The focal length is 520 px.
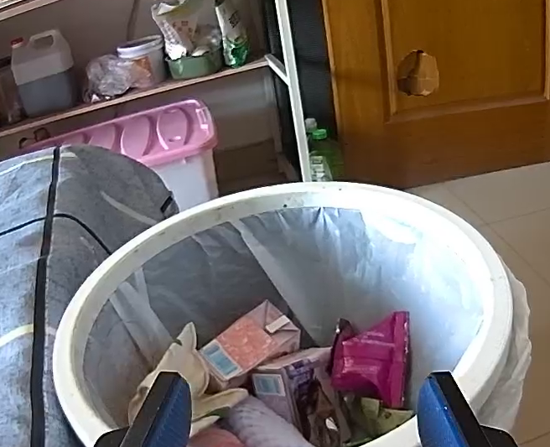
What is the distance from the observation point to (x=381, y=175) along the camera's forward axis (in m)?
1.343

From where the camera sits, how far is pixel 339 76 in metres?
1.217

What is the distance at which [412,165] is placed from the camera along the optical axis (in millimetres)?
1344

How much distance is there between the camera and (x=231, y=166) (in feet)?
5.061

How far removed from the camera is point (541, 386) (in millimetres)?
745

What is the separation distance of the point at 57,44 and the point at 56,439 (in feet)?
4.007

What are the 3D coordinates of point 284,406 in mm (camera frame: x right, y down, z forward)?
(6, 117, 317)

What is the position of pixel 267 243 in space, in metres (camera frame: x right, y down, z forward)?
(-0.006, 0.014, 0.367)

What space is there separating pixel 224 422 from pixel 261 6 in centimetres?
126.4

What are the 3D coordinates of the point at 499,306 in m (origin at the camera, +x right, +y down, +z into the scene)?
(0.103, 0.037, 0.219)

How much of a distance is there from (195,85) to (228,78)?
0.308ft

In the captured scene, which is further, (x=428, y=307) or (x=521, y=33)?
(x=521, y=33)

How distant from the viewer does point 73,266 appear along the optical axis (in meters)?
0.344

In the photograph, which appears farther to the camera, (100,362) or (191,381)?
(191,381)

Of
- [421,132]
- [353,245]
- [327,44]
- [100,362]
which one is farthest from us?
[421,132]

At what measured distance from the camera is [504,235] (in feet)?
3.720

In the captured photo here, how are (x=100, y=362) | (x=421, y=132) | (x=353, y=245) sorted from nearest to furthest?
(x=100, y=362), (x=353, y=245), (x=421, y=132)

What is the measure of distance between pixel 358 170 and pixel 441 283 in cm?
105.8

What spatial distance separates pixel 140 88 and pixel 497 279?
118.9 cm

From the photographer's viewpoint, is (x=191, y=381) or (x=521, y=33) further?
(x=521, y=33)

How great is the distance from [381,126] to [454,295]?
41.81 inches

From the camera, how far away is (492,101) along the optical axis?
4.259 ft

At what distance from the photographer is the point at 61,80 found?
121.8 cm
